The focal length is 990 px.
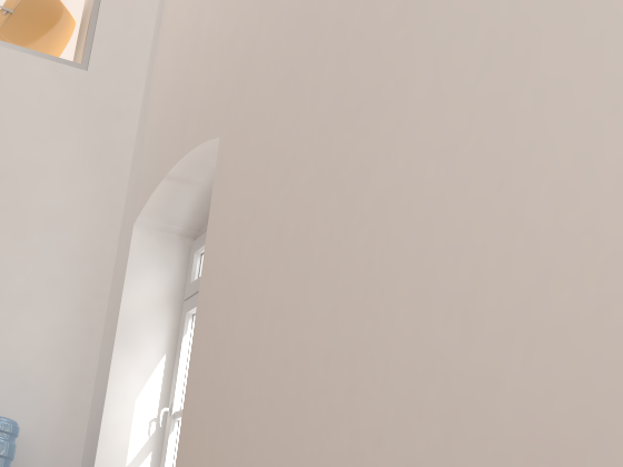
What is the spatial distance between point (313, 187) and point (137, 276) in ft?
7.67

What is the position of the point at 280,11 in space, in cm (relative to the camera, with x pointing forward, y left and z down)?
(375, 12, -84)

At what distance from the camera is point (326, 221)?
2895mm

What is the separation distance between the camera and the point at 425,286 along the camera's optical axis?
2.29 m

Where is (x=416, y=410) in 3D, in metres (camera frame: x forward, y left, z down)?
(2.20, -0.23, 0.39)

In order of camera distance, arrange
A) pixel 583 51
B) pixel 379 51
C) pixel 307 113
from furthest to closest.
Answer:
pixel 307 113, pixel 379 51, pixel 583 51

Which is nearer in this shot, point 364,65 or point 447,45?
point 447,45

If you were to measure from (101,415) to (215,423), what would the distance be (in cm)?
172

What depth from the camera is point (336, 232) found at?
9.22 feet

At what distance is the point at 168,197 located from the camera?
504 cm

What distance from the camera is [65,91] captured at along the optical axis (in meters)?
5.60

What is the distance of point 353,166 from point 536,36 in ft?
2.68

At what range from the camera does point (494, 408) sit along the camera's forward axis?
1.95m

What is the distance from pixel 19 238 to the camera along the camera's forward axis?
5.25 meters

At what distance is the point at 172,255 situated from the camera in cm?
529

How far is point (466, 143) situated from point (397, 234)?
1.04ft

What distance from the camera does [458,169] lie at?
2280 millimetres

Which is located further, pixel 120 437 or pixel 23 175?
pixel 23 175

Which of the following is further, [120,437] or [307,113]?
[120,437]

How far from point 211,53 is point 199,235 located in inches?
44.3

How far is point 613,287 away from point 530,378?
0.25 meters

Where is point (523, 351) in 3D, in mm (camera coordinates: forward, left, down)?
(1904, -400, 225)

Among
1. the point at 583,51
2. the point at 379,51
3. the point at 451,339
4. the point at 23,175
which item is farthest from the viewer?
the point at 23,175
